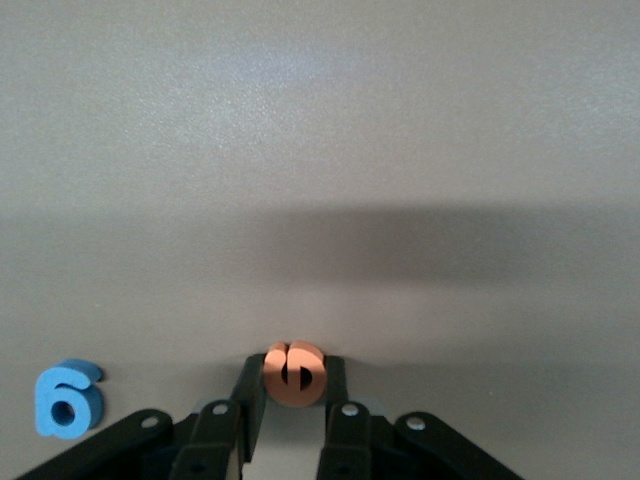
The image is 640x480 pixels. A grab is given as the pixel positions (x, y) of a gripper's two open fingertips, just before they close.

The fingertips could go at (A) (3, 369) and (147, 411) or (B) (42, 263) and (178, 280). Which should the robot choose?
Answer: A

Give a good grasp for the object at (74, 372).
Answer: [[23, 387], [126, 398]]

